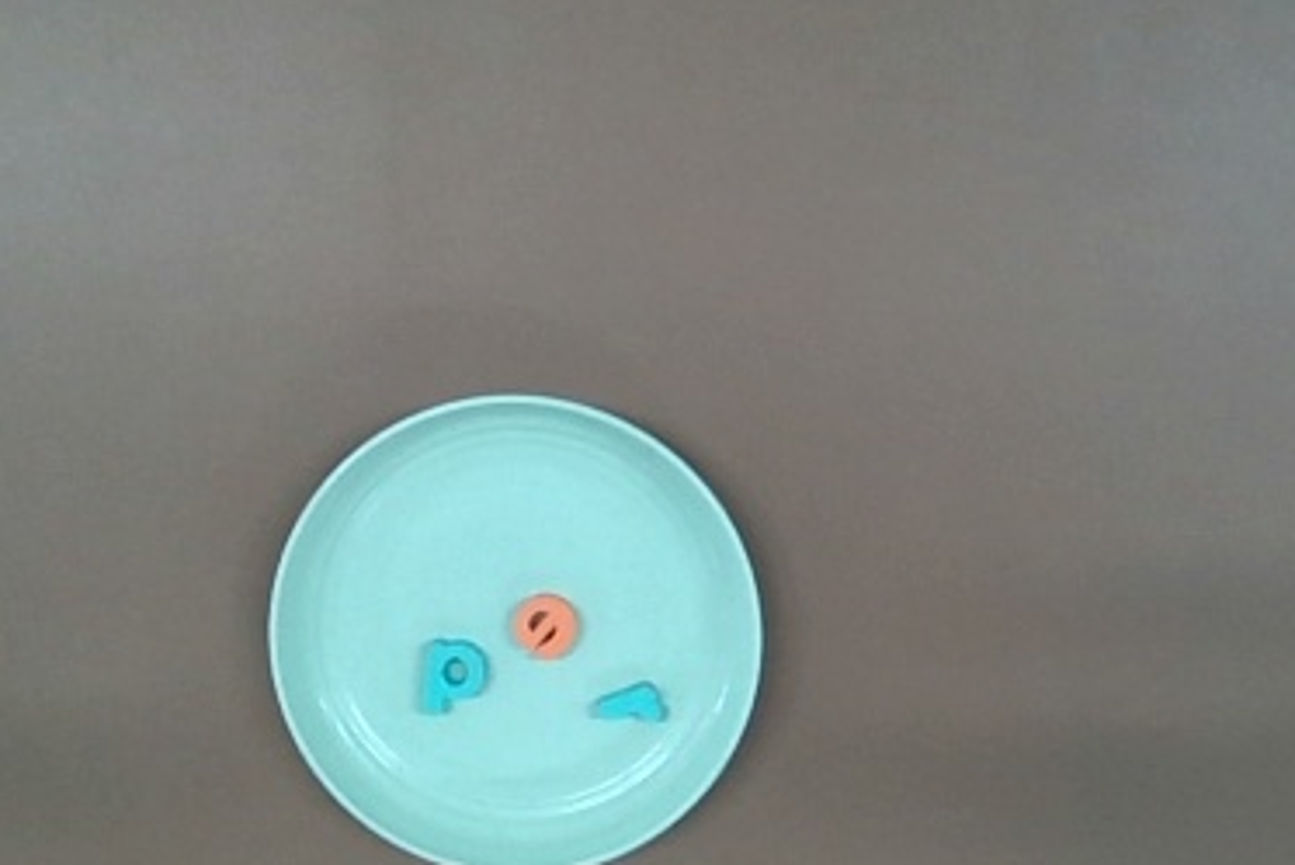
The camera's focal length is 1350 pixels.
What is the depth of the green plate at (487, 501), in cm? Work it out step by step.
Actual span ~ 19.7 cm
Opposite edges: (272, 635), (758, 635)
Span in pixels = 758 - 272 = 486 px
Depth = focal length * actual span / span in pixels = 1350 * 19.7 / 486 = 54.7 cm
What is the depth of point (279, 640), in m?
0.545
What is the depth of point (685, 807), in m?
0.547
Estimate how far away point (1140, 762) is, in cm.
56.2
